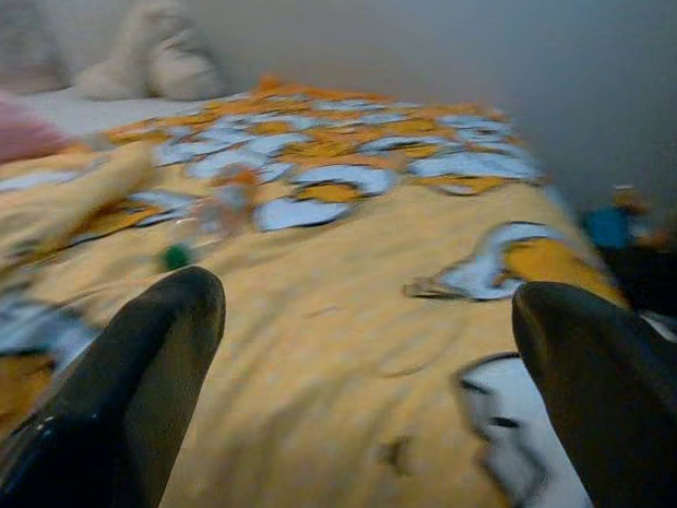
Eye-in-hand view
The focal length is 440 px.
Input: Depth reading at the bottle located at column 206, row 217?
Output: 49 cm
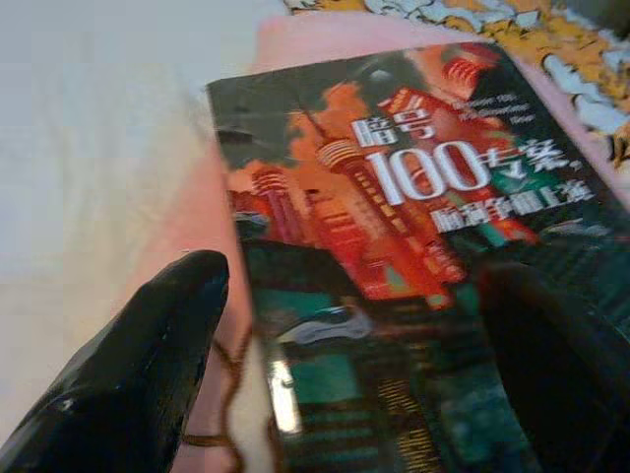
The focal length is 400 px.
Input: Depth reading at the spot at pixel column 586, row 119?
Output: 53 cm
